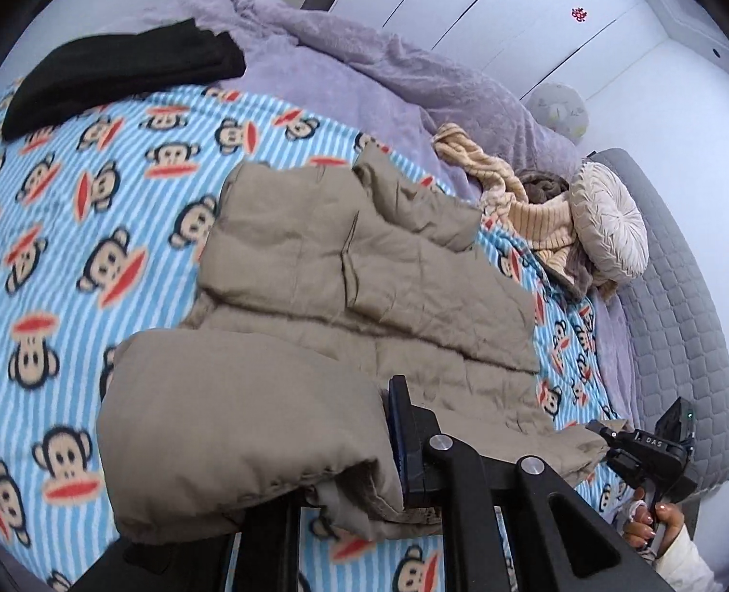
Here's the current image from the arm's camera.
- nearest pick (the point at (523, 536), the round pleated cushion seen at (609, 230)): the point at (523, 536)
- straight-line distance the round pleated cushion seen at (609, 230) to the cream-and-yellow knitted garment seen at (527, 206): 24.6 cm
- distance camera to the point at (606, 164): 105.3 cm
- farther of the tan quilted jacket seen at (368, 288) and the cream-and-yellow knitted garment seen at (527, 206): the cream-and-yellow knitted garment
